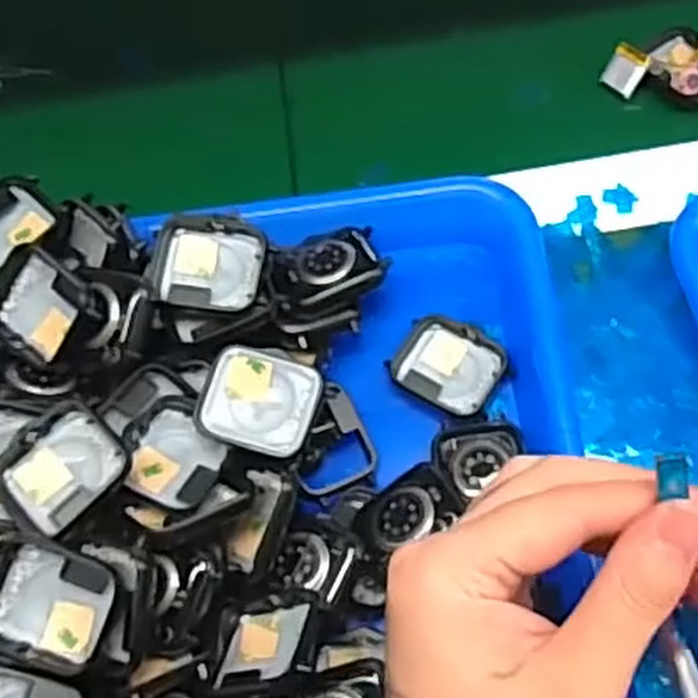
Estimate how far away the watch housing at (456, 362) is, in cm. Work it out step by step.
Edge pixels: (405, 338), (495, 394)
Actual size ≈ 4.4 cm
Size in the image = √((495 - 405)² + (394 - 338)²) = 106 px
Focal length ≈ 910 px
Depth = focal length · actual size / size in the image = 910 · 4.4 / 106 = 37.8 cm
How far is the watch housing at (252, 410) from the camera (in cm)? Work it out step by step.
Edge pixels: (206, 382), (314, 419)
Actual size ≈ 4.2 cm
Size in the image = √((314 - 206)² + (419 - 382)²) = 114 px
Depth = focal length · actual size / size in the image = 910 · 4.2 / 114 = 33.5 cm
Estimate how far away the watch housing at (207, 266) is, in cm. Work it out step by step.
Edge pixels: (148, 266), (265, 266)
Actual size ≈ 4.6 cm
Size in the image = 265 - 148 = 117 px
Depth = focal length · actual size / size in the image = 910 · 4.6 / 117 = 35.8 cm
